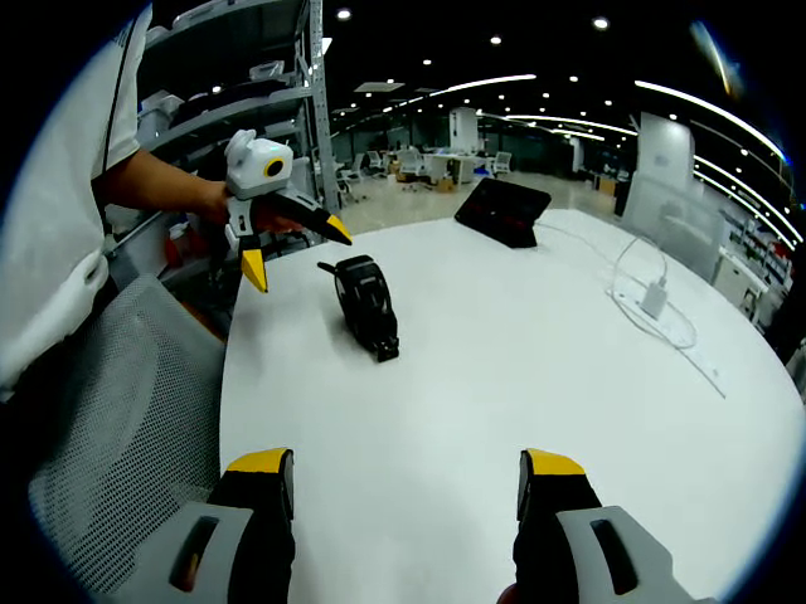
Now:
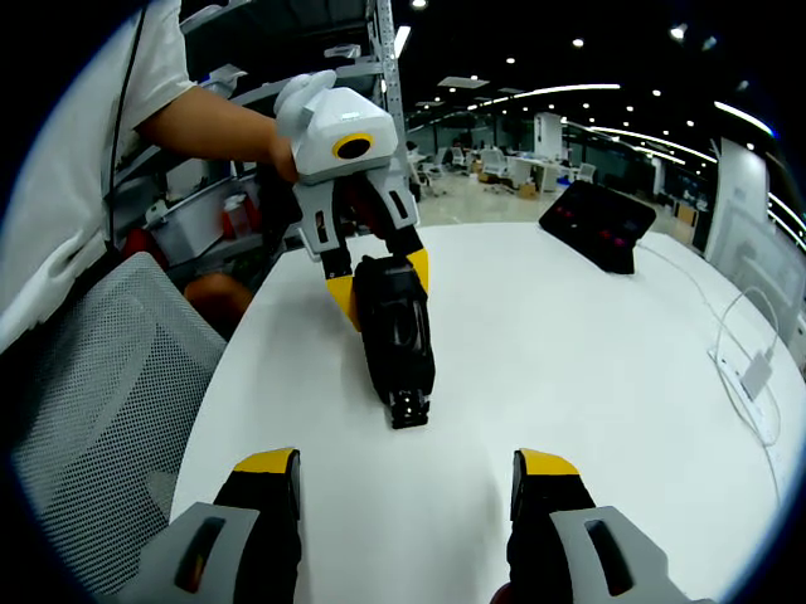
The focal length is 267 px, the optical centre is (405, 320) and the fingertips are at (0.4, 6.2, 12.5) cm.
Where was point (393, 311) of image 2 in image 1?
[369, 286]
